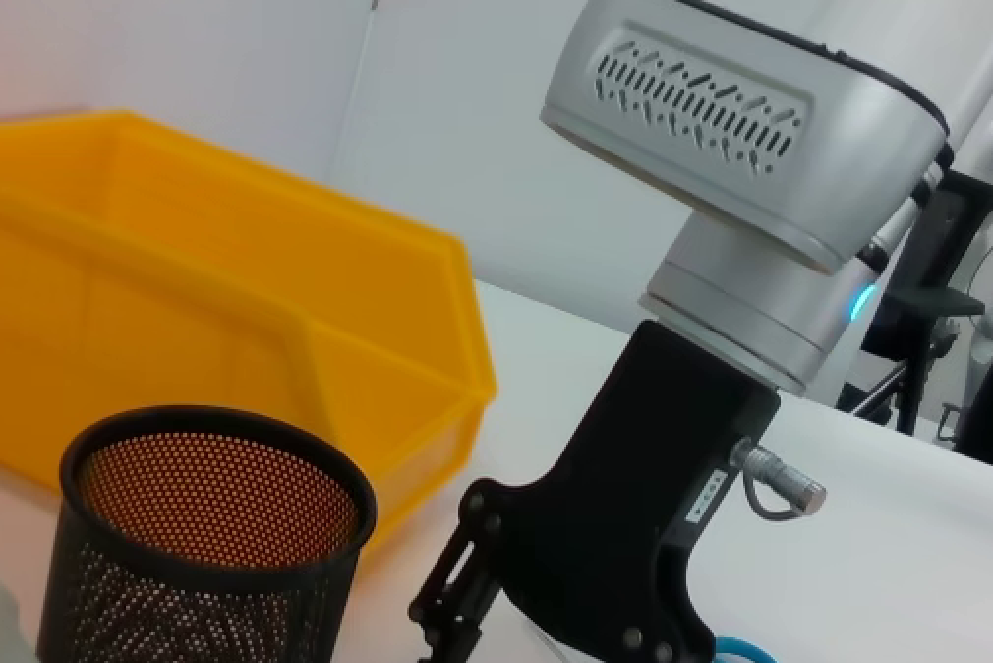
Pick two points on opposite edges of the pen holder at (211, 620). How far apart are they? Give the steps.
Physical span ≈ 7.6 cm
Edges: (46, 588), (339, 625)
Span in pixels = √((339 - 46)² + (625 - 588)²) = 295 px
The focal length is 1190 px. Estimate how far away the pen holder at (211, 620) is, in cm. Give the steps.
Distance = focal length × physical span / span in pixels = 1190 × 7.6 / 295 = 30.7 cm
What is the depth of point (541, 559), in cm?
33.6
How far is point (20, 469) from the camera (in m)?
0.476
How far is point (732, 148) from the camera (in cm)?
28.5
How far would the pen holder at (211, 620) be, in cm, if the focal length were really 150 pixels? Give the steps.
Distance = focal length × physical span / span in pixels = 150 × 7.6 / 295 = 3.9 cm
